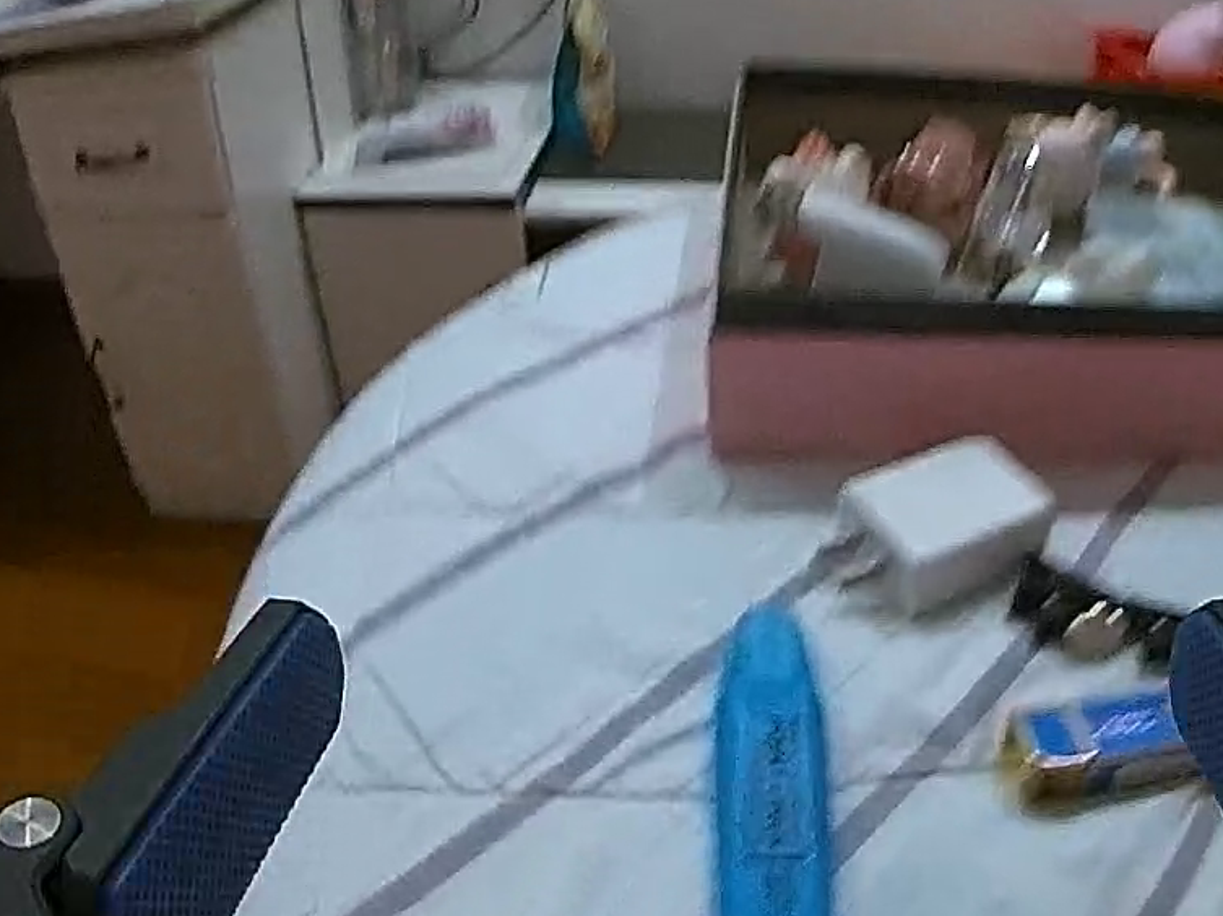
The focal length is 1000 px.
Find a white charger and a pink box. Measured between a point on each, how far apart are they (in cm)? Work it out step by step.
White charger: pixel (944, 522), depth ≈ 26.0 cm
Pink box: pixel (1079, 387), depth ≈ 30.0 cm
Gap across the image ≈ 6.0 cm
Depth gap = 30.0 − 26.0 = 4.0 cm
Total distance = √(gap across the image² + depth gap²) = √(6.0² + 4.0²) = 7.2 cm
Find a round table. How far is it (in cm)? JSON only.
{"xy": [479, 419], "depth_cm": 32.2}
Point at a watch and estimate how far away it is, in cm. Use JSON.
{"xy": [1079, 611], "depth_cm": 24.4}
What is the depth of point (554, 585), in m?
0.259
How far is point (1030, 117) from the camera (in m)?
0.484
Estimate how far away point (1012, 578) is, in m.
0.265
